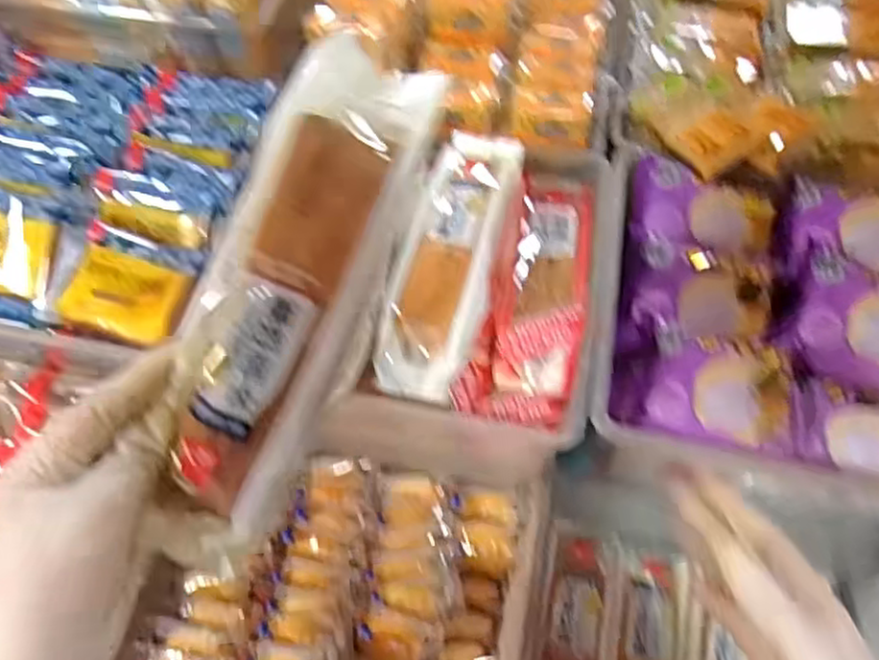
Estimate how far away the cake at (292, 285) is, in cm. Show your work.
Edges: (376, 63), (193, 503)
Actual size ≈ 20.3 cm
Size in pixels = √((376 − 193)² + (503 − 63)²) = 477 px
Focal length ≈ 720 px
Distance from the camera = focal length × actual size ÷ size in pixels = 720 × 20.3 ÷ 477 = 30.6 cm
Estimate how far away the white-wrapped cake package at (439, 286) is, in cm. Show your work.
Edges: (490, 138), (406, 398)
Actual size ≈ 22.5 cm
Size in pixels = √((490 − 406)² + (398 − 138)²) = 273 px
Distance from the camera = focal length × actual size ÷ size in pixels = 720 × 22.5 ÷ 273 = 59.3 cm
